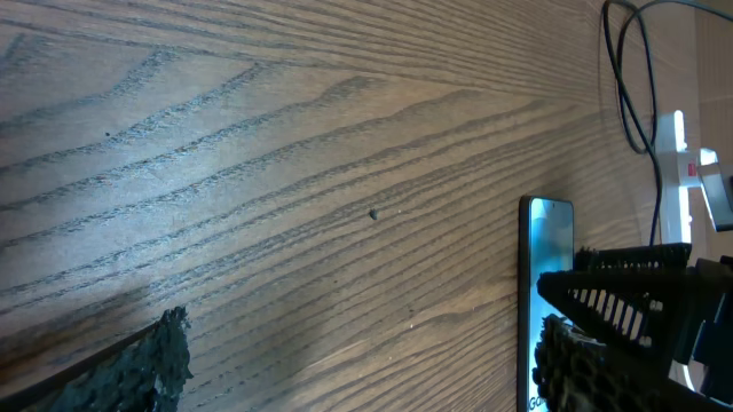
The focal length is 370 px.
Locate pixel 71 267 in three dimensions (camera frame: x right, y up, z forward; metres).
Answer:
(-0.081, -0.017, 0.102)

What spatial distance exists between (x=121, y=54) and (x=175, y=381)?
9.5 cm

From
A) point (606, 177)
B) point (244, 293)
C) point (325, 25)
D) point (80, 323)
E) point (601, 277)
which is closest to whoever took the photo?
point (80, 323)

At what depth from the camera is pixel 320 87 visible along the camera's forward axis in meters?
0.156

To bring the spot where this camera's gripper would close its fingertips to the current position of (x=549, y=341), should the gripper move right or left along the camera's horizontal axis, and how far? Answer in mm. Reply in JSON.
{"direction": "right", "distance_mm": 46}

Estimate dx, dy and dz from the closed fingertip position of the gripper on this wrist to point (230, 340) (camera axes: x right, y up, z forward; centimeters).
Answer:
(-4.7, -1.3, 3.4)

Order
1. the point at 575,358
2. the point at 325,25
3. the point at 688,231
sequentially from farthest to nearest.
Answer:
the point at 688,231 > the point at 325,25 > the point at 575,358

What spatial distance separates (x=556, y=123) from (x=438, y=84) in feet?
0.504

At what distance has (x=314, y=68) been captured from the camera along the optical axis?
0.155 metres

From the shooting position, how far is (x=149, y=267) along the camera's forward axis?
114 mm

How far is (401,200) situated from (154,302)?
11.5 centimetres

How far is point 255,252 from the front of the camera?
13.6 centimetres

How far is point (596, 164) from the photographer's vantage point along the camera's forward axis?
1.201 ft

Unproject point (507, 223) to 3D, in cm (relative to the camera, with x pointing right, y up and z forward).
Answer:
(9.6, -1.1, 25.3)

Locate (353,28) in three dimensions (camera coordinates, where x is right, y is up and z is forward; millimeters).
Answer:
(-6, 81, 169)

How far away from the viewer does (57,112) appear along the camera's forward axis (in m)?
0.100

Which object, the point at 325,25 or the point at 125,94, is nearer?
the point at 125,94

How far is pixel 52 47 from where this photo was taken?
10.0 cm

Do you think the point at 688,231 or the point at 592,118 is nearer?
the point at 592,118

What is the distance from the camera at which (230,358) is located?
0.424ft

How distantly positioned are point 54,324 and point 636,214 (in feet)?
1.783

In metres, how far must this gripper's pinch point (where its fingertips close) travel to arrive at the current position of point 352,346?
0.074

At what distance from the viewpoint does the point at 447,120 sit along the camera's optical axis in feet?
0.696

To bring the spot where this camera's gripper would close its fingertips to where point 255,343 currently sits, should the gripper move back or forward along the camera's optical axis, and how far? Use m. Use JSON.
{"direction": "forward", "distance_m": 0.040}

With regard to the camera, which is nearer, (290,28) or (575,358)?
(575,358)

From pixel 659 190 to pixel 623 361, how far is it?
56.7 cm

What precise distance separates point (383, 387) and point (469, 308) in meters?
0.074
